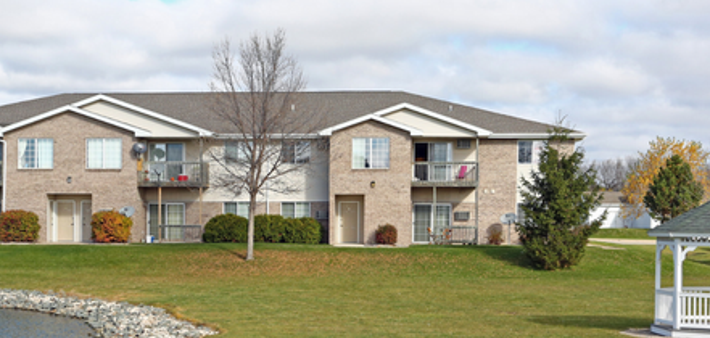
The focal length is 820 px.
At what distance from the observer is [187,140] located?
40656 millimetres

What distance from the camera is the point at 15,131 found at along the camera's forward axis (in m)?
39.5

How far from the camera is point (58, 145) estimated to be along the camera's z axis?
129ft

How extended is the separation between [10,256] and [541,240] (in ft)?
71.9

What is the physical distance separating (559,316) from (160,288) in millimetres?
13090

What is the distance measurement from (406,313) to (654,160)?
46890 mm

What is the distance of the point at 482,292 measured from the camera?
87.4 feet

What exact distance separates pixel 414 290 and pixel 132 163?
1834cm

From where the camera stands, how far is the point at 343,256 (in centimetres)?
3411

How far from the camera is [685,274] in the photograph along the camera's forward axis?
33.3 metres

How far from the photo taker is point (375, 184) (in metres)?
39.2

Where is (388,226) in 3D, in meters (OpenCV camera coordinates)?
(1.59, 2.72, 38.90)

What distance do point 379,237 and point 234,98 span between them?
399 inches

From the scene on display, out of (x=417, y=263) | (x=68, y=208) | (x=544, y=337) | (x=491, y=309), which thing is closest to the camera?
(x=544, y=337)

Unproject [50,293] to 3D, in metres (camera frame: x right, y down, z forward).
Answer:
(-9.94, 4.08, 26.04)

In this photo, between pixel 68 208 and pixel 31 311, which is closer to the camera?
pixel 31 311

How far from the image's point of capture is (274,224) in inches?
1522

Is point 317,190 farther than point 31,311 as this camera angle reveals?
Yes

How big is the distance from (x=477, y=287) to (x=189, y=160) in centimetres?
1812

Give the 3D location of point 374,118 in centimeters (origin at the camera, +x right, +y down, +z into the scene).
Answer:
(90, -241, 3895)

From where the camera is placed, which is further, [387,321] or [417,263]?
[417,263]

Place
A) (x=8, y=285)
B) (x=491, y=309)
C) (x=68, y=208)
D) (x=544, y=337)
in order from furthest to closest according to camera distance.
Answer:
(x=68, y=208)
(x=8, y=285)
(x=491, y=309)
(x=544, y=337)

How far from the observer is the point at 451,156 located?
41.2m
